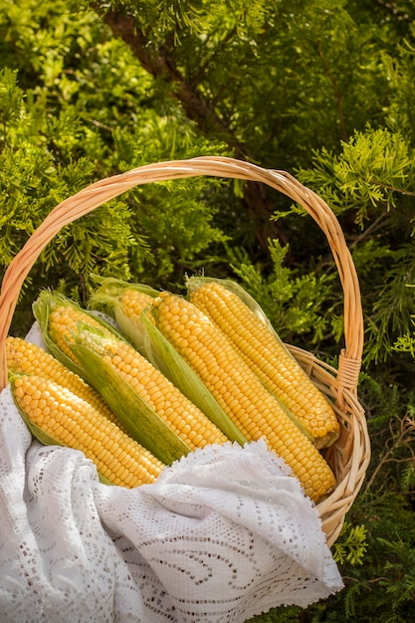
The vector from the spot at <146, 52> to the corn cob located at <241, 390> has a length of 379 millimeters.
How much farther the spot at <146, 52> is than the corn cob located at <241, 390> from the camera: 187 millimeters.
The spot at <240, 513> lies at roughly 821 millimeters from the camera.
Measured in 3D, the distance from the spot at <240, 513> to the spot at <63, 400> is 173 millimeters.
